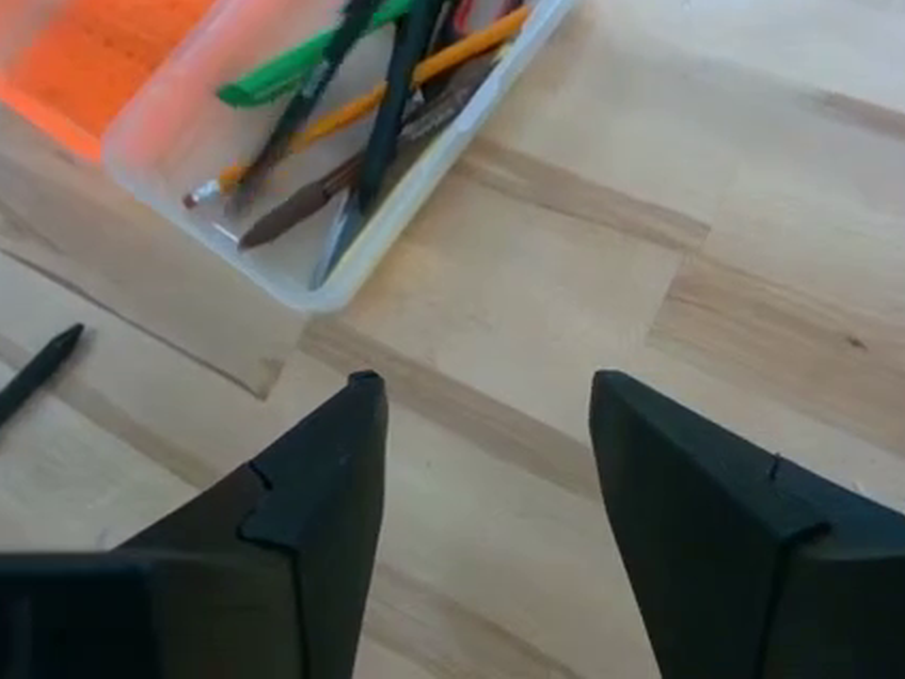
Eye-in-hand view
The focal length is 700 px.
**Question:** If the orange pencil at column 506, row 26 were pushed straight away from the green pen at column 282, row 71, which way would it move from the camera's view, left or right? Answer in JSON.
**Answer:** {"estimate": "right"}

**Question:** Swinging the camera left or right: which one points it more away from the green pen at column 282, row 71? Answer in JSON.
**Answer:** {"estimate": "right"}

